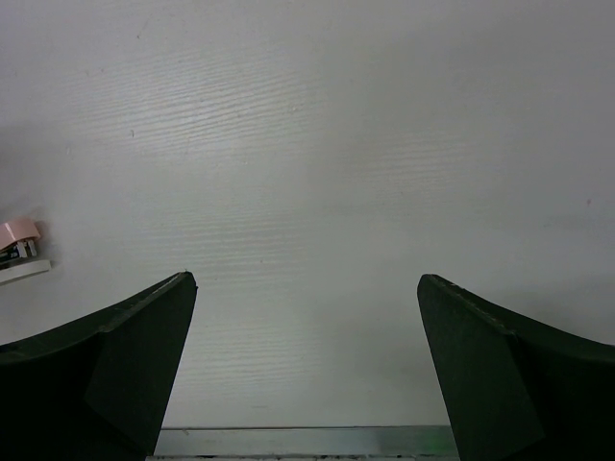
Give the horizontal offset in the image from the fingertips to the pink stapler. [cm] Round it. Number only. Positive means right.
-21
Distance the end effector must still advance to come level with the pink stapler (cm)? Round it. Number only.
8
